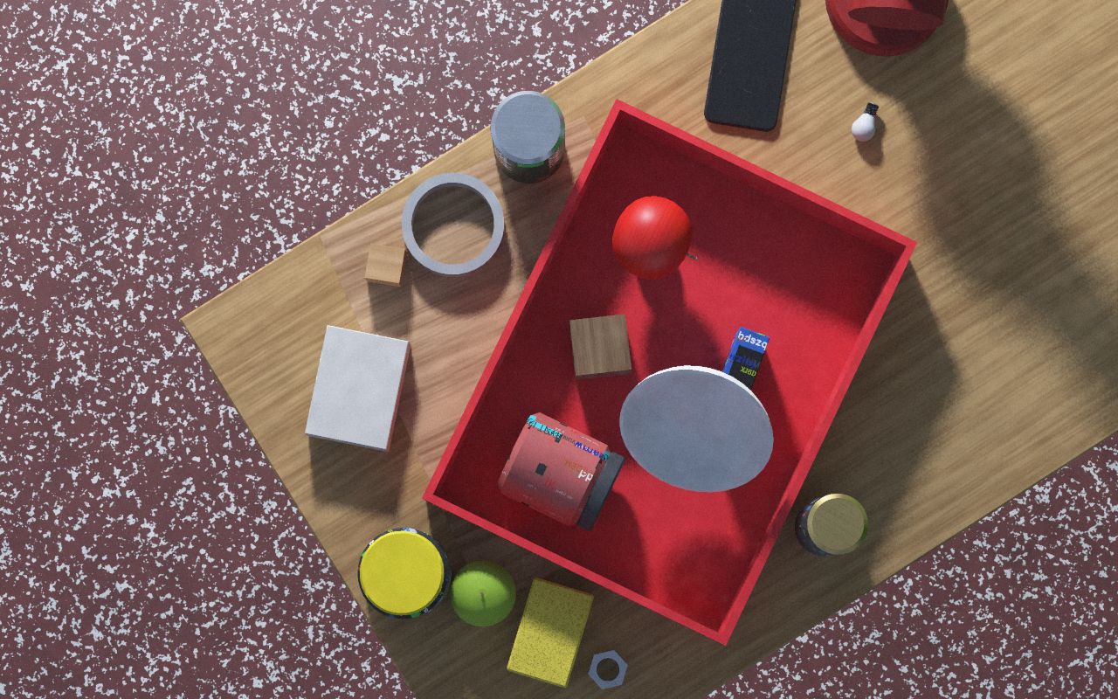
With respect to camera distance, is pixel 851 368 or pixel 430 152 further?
pixel 430 152

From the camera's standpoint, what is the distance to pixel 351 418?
2.437 metres

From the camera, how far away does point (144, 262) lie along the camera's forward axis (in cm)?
340.6

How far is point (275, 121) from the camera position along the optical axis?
3.422 metres

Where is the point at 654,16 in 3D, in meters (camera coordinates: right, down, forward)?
(0.122, -0.426, 3.433)

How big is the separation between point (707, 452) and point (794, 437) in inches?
3.93

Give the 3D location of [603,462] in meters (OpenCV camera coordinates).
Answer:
(0.040, 0.101, 2.399)

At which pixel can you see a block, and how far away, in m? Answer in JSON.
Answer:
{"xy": [600, 347], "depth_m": 2.426}

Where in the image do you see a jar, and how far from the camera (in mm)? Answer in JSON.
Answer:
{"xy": [560, 472], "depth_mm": 2386}

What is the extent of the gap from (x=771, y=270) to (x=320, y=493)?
18.24 inches

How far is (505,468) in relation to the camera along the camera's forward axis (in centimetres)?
239.7

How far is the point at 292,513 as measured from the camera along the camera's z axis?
337.8 cm

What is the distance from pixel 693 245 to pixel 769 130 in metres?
0.129

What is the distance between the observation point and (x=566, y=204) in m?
2.416

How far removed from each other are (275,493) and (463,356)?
95.6cm

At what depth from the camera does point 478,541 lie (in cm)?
246.4

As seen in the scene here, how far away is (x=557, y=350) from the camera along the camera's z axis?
247.7 cm

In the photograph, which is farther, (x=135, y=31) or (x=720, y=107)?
(x=135, y=31)
